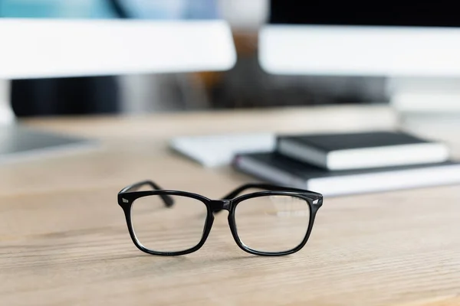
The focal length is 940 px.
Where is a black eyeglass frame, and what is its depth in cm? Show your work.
Pixel: (215, 208)
Endpoints: (123, 209), (316, 213)
Size in pixels = √((316 - 123)² + (213 - 209)²) = 193 px
Physical size ≈ 13.7 cm
Distance from the camera = focal length × physical size / size in pixels = 940 × 13.7 / 193 = 66.7 cm
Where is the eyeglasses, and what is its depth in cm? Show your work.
Pixel: (196, 213)
Endpoints: (126, 217), (314, 217)
Size in pixels = 314 - 126 = 188 px
Physical size ≈ 14.3 cm
Distance from the camera = focal length × physical size / size in pixels = 940 × 14.3 / 188 = 71.5 cm
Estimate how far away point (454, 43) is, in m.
1.00
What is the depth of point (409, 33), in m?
1.01
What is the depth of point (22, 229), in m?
0.70
